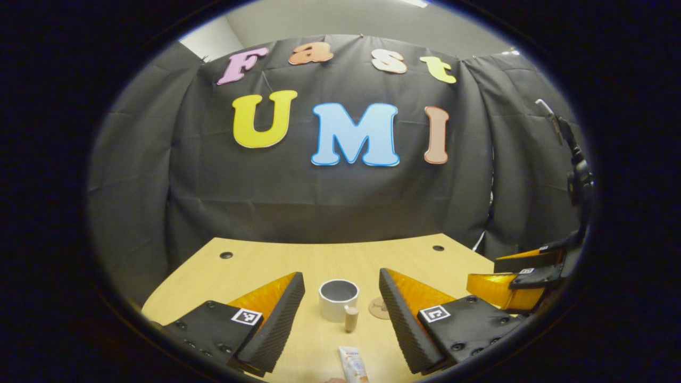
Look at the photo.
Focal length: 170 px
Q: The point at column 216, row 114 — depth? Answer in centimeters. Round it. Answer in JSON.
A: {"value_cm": 57}
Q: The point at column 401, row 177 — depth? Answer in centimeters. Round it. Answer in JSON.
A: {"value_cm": 70}
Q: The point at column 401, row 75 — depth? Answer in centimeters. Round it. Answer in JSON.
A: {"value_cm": 58}
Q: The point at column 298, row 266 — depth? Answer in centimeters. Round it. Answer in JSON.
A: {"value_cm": 47}
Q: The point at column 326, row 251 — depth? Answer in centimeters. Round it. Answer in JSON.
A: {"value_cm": 59}
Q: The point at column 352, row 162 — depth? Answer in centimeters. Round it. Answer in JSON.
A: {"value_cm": 66}
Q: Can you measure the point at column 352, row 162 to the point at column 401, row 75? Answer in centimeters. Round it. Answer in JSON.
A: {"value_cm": 58}
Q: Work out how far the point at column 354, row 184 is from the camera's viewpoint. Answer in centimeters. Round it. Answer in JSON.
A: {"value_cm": 69}
